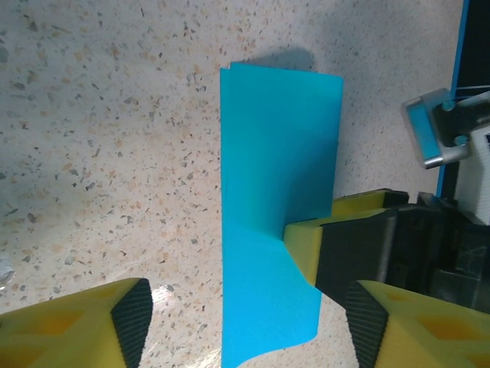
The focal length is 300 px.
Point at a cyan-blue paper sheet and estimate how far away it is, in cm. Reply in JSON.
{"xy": [281, 114], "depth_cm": 17.8}
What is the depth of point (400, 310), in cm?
6.9
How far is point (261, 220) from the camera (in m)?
0.19
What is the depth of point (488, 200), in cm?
14.8
